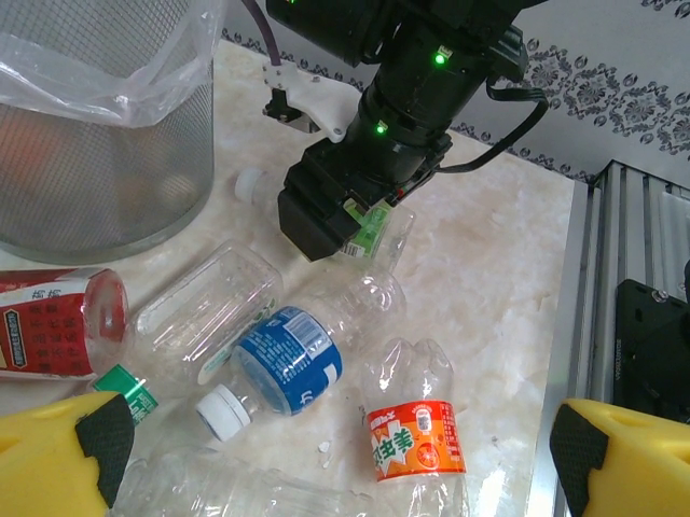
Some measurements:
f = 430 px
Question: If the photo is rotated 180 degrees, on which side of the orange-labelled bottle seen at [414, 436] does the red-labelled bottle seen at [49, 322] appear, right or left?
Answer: Right

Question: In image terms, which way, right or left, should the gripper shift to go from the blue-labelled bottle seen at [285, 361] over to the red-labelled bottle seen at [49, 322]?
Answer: Left

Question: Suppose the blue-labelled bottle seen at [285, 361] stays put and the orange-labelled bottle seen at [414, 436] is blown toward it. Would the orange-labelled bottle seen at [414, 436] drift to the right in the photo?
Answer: No

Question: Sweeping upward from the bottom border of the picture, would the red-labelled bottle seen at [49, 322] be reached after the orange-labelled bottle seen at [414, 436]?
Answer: Yes

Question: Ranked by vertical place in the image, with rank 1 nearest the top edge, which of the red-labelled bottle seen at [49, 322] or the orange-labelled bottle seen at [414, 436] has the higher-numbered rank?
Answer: The orange-labelled bottle

